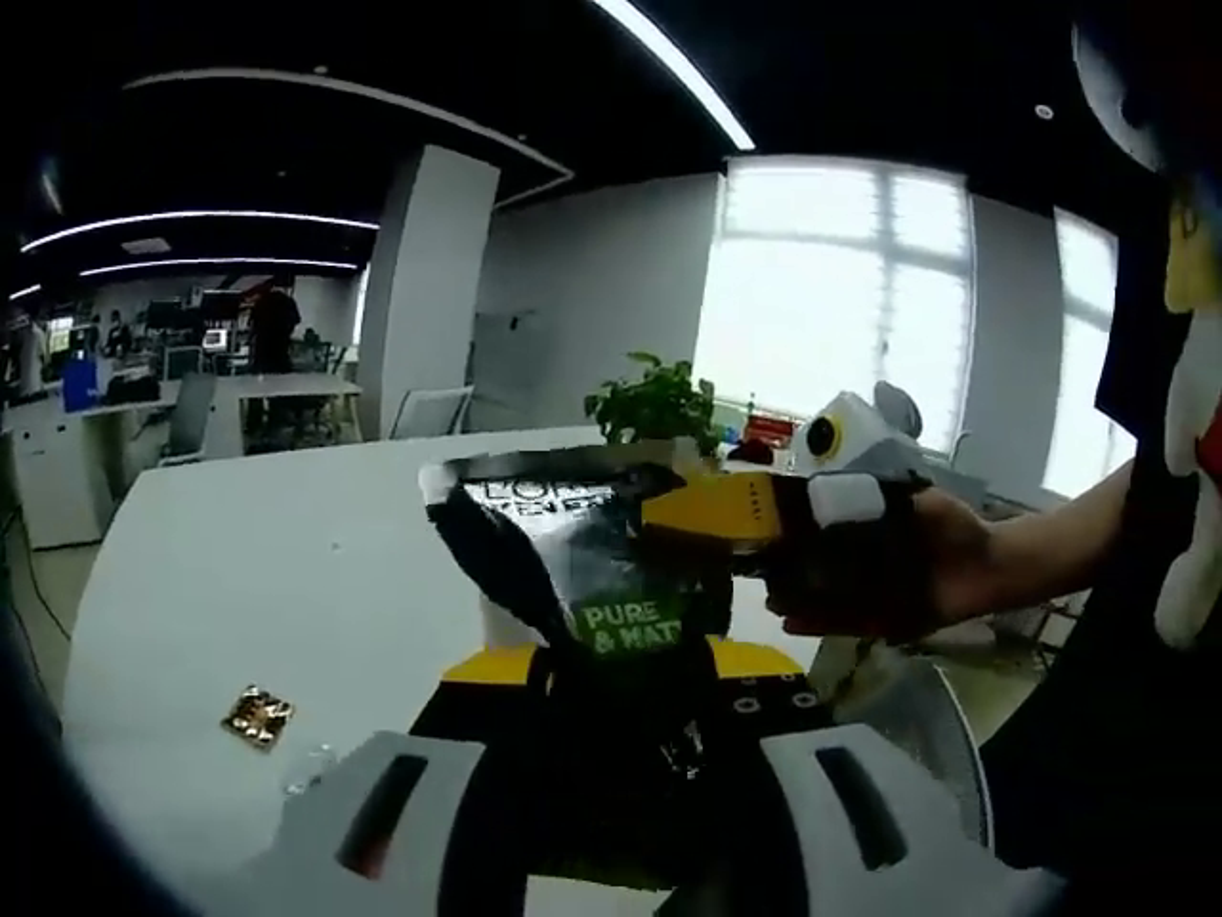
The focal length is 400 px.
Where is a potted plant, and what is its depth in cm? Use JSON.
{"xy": [659, 405], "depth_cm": 104.8}
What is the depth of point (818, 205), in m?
2.022
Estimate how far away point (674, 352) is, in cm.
269.5
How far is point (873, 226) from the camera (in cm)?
184.5
